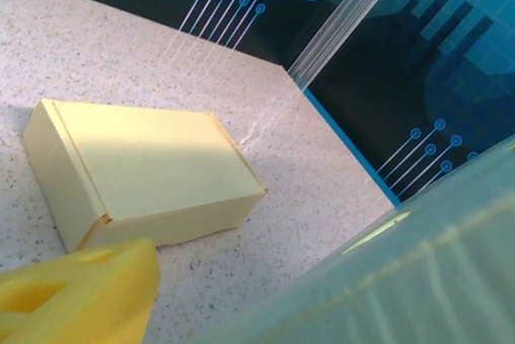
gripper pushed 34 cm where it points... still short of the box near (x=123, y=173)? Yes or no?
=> no
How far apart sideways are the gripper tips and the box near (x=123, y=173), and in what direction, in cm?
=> 11.7 cm to the left
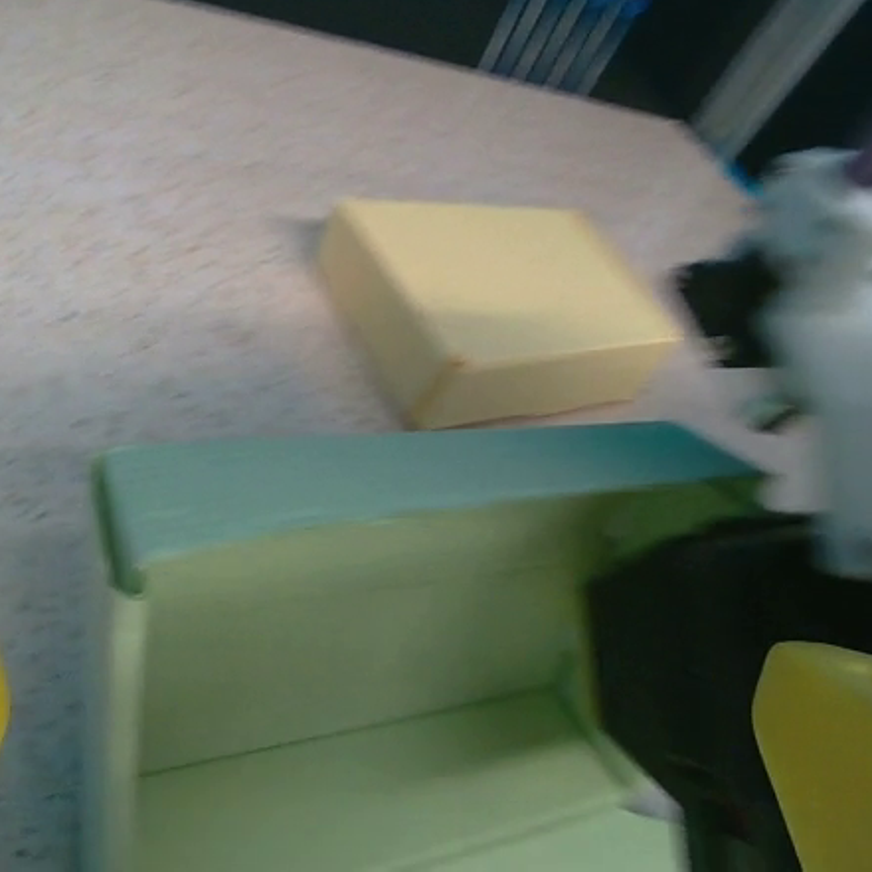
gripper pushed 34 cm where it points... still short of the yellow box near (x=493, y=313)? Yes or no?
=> no
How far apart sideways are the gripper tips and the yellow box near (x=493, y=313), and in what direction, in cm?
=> 4.7 cm to the right
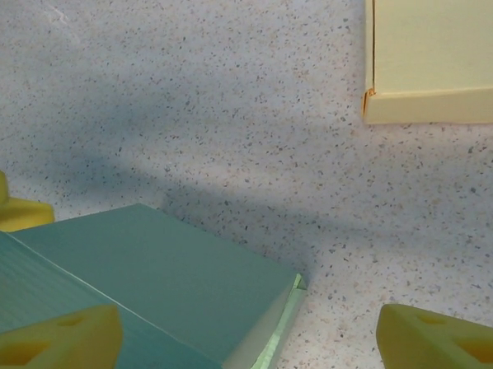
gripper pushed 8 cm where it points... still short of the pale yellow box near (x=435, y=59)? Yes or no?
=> yes
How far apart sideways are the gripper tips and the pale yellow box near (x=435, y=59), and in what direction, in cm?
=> 13.3 cm to the right
